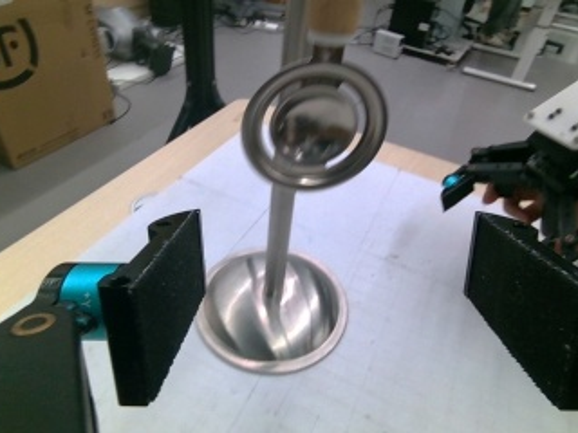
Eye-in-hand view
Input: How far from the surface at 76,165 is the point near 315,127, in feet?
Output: 5.2
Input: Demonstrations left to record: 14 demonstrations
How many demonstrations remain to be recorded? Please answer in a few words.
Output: 14 demonstrations
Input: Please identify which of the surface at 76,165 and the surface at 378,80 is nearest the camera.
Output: surface at 76,165
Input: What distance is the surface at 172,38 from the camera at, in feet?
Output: 8.5
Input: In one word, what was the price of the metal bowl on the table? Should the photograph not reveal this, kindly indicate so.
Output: Unknown
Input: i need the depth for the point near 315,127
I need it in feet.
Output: 0.6
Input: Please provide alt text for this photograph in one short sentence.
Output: A view between two black gripper fingers shows a metal bowl and a ringed metal object above a white-covered table.
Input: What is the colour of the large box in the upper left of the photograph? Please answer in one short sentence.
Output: The large box is brown.
